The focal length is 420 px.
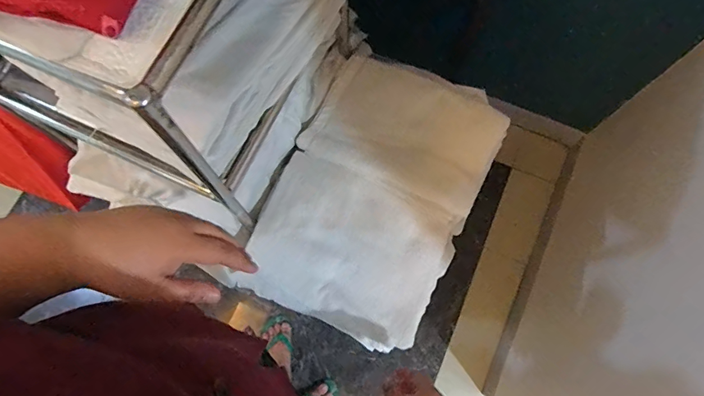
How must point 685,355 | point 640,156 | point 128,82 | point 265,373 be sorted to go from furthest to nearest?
point 640,156
point 685,355
point 265,373
point 128,82

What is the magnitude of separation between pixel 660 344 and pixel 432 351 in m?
0.717

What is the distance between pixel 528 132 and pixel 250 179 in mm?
1053

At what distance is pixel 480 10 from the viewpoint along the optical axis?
1025mm

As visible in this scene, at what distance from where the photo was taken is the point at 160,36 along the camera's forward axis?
12.88 inches

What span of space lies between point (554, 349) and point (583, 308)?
12.7cm

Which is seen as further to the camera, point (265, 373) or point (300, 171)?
point (300, 171)

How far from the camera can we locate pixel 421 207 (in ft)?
2.365

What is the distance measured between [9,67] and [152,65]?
46.1cm

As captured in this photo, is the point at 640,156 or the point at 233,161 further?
the point at 640,156

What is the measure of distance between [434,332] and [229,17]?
1.093 m

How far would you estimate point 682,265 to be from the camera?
722 millimetres

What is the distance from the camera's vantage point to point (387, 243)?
701mm

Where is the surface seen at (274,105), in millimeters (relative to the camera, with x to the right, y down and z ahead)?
(-109, -131, 593)

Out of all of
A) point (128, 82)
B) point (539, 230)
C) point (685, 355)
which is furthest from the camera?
point (539, 230)

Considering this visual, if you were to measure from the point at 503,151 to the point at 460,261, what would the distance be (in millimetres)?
419

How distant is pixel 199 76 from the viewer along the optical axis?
19.44 inches

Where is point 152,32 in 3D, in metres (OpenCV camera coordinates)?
(-0.155, -0.129, 0.329)

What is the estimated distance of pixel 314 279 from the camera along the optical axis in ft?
2.293

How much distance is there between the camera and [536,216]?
1466 millimetres

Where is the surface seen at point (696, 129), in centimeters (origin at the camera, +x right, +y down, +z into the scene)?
(66.8, -13.2, 81.8)

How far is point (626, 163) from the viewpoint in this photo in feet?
3.329

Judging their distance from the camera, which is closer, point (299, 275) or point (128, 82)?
point (128, 82)
